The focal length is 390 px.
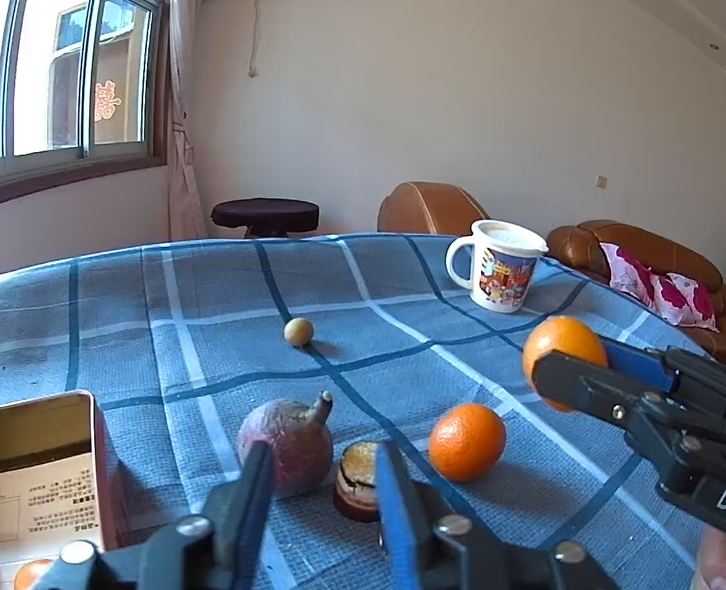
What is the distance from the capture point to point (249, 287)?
392 mm

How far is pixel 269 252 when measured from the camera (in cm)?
42.8

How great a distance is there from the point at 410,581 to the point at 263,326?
313 mm

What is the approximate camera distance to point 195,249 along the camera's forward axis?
0.392 m

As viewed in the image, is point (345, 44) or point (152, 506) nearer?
point (152, 506)

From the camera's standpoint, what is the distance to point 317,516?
17.3 cm

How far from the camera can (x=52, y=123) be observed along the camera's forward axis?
1.137 m

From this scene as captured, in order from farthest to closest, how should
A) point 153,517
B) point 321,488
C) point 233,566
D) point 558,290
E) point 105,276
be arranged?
1. point 558,290
2. point 105,276
3. point 321,488
4. point 153,517
5. point 233,566

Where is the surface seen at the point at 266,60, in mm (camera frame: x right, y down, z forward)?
(-566, -1559, 2154)

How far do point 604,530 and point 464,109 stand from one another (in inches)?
101.70

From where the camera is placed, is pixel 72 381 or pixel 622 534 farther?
pixel 72 381

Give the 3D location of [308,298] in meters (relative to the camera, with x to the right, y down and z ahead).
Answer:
(-0.058, 0.003, 0.413)

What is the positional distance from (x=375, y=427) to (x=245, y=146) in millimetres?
2486

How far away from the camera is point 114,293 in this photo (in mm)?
325

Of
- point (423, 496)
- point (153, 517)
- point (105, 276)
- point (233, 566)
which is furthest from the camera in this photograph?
point (105, 276)

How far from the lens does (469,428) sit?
0.633 feet

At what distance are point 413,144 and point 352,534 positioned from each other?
8.223 ft

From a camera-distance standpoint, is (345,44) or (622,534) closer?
(622,534)

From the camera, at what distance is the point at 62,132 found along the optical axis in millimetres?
1221

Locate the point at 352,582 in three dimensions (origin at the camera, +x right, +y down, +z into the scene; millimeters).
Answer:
(-1, 126, 138)

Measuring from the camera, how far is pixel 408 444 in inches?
9.13

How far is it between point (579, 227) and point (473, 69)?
1.284 metres

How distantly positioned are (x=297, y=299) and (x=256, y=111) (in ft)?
7.586
